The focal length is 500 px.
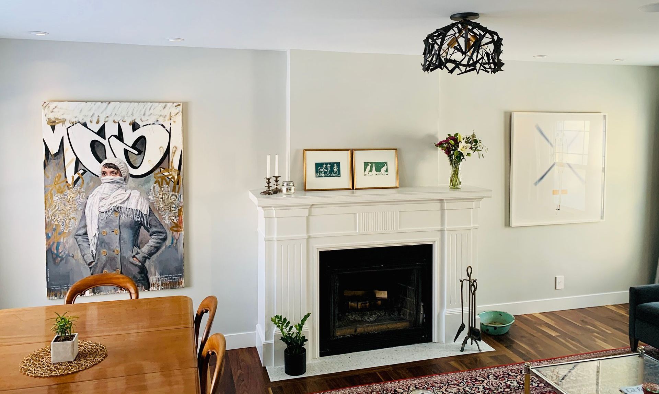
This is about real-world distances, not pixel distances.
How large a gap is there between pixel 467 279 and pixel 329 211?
1.25 meters

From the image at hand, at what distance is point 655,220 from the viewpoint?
5055mm

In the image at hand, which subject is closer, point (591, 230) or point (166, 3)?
point (166, 3)

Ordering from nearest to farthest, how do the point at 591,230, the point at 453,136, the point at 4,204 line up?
the point at 4,204 < the point at 453,136 < the point at 591,230

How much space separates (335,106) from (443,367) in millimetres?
2107

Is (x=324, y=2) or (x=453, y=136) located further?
(x=453, y=136)

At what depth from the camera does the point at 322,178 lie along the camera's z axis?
3.92m

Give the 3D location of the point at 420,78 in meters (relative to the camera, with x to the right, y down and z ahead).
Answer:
(0.74, -0.97, 4.09)

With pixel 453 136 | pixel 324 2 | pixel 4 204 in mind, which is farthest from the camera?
pixel 453 136

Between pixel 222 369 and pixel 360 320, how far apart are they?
2264mm

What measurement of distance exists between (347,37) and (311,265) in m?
1.64

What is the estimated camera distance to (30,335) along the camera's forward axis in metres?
2.29

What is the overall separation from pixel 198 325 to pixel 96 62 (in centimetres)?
209

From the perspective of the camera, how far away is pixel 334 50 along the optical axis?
382 cm

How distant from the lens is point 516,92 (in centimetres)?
449

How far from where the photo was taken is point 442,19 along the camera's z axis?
2855 mm

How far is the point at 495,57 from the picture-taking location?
2.66 metres

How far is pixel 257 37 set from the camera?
3352 millimetres

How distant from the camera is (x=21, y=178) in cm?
349

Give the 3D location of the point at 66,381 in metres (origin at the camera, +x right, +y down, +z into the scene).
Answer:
(-0.97, 0.68, 1.85)

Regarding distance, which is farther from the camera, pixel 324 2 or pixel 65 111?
pixel 65 111

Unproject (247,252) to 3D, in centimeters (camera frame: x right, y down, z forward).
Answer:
(-64, 43, 395)

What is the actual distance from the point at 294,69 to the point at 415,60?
100 cm
